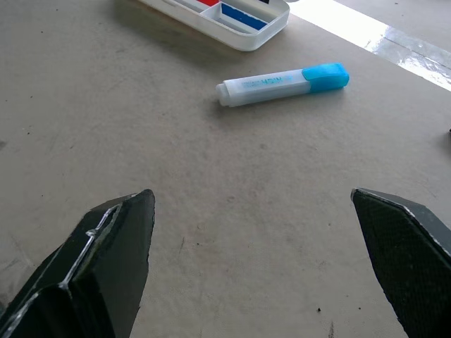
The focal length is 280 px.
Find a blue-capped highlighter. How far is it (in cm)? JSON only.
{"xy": [244, 91], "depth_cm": 22.0}
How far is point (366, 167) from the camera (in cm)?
19.4
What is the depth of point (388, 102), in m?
0.23
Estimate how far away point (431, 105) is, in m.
0.23
